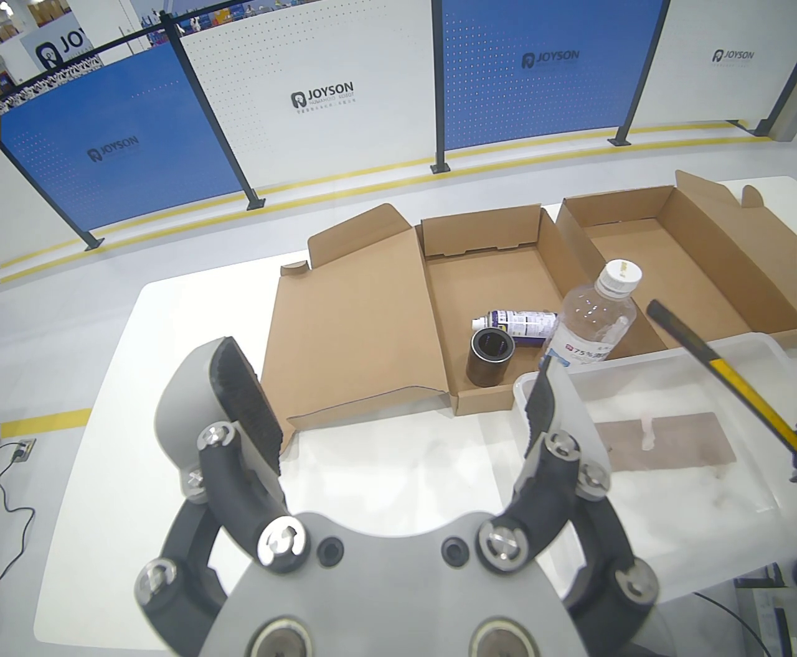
(1) Is the bottle at (591,324) more than 100 mm wide, edge to edge? Reply YES or NO.
Solution: NO
(2) The spray can at (517,324) is how far from the camera?
Solution: 399 mm
(3) Measure the bottle at (591,324) for me, longest side.
Solution: 112 mm
(4) Tell me the distance from the viewpoint to the bottle at (591,324).
Solution: 281 mm
